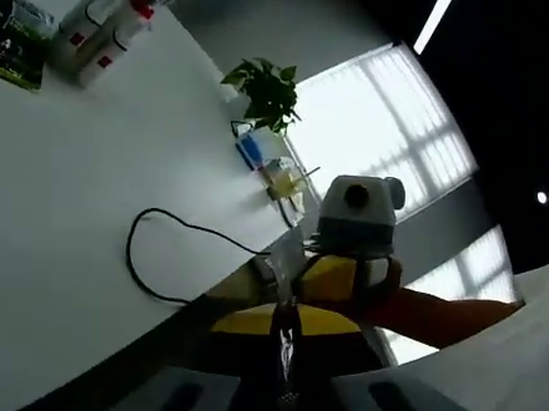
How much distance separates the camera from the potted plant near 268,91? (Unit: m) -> Approximately 1.10 meters.
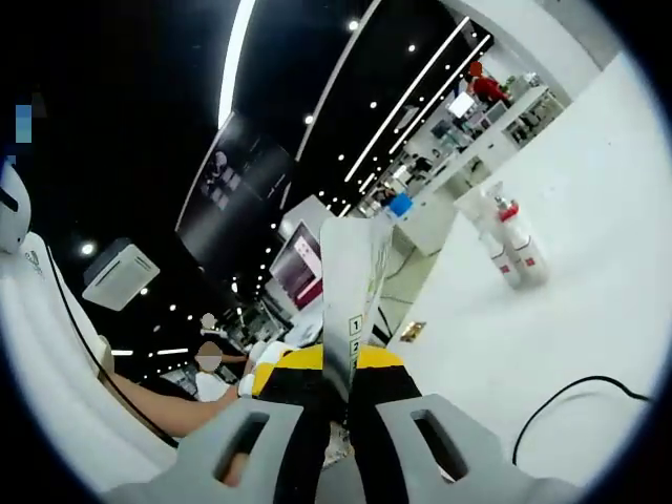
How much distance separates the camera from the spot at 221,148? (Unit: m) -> Approximately 0.64 meters.
